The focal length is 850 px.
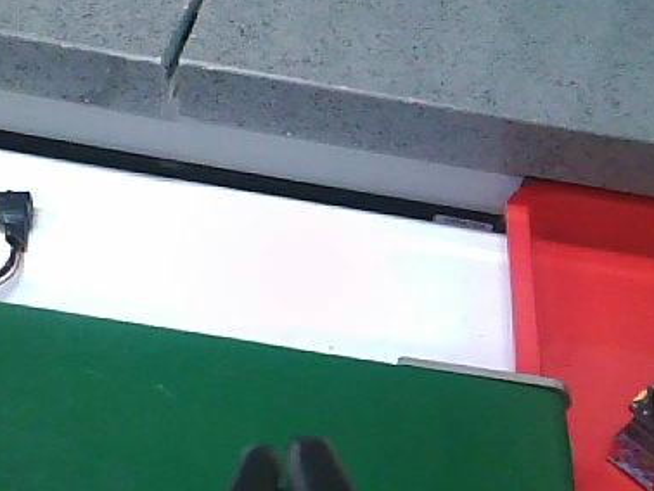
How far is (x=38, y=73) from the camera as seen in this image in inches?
19.65

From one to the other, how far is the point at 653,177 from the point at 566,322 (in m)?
0.096

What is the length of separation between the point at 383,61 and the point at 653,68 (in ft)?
0.555

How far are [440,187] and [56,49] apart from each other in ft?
0.809

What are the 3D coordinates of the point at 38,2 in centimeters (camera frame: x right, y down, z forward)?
(-17.2, -14.5, 50.9)

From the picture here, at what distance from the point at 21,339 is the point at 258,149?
222 mm

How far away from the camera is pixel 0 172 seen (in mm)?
539

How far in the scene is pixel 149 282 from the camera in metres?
0.490

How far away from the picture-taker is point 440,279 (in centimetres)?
52.3

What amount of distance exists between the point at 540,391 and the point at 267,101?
0.227 meters

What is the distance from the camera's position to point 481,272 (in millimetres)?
532

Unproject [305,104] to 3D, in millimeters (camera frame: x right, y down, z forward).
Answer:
(-13, -81, 495)

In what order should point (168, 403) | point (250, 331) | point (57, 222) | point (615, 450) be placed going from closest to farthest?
point (168, 403) < point (615, 450) < point (250, 331) < point (57, 222)

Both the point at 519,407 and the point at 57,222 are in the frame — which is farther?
the point at 57,222

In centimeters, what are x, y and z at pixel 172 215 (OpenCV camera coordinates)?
(-9.7, -1.9, 53.2)

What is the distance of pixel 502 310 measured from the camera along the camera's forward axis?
51.1 cm

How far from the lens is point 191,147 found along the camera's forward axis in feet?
1.796

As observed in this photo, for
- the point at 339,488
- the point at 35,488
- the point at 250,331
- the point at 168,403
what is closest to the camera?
the point at 339,488

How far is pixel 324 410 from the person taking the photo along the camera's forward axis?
0.364m

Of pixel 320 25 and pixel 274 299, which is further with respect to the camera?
pixel 320 25

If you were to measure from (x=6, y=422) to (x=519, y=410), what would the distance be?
21.8cm

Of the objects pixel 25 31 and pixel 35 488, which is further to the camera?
pixel 25 31

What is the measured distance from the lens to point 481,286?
0.523 meters
